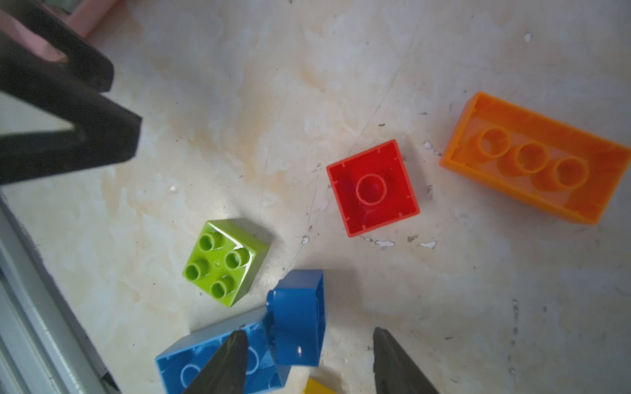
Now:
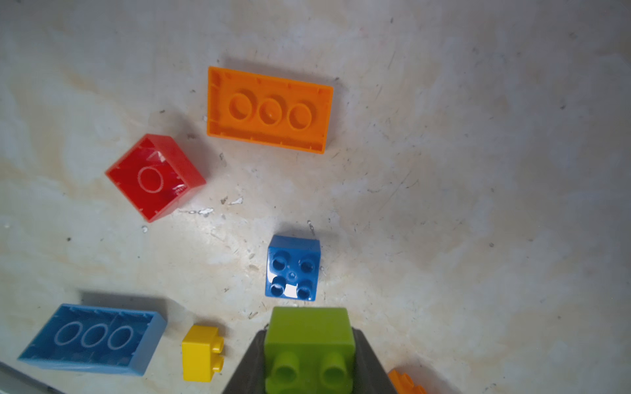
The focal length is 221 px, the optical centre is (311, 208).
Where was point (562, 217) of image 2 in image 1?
out of view
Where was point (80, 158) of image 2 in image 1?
[274, 145]
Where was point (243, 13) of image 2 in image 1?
[512, 53]
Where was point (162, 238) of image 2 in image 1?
[322, 257]
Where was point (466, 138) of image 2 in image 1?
out of view
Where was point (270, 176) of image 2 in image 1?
[482, 229]
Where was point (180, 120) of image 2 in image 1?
[398, 138]
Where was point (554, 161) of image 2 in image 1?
out of view
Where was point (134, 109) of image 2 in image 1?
[353, 114]
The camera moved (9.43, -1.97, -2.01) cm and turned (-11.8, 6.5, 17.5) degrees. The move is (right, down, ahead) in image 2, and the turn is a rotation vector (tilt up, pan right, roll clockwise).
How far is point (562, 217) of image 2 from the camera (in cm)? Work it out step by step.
In image 1: out of view, so can't triangulate
Depth by eye ≈ 14.2 cm
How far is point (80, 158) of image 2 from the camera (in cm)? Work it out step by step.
In image 1: (274, 145)
Lens distortion: small
Corrected for the turn = (274, 145) rotated by (11.8, -6.5, -17.5) degrees = (217, 110)
Disparity in x = 217 − 80 = 137 px
Pixels from centre = 217 − 311 = -94 px
Depth = (focal length × move right − pixels from centre × move ahead) ÷ disparity = (221 × 9.43 − (-94) × (-2.01)) ÷ 137 = (2084.03 − 188.94) ÷ 137 = 1895.09 ÷ 137 = 13.8 cm
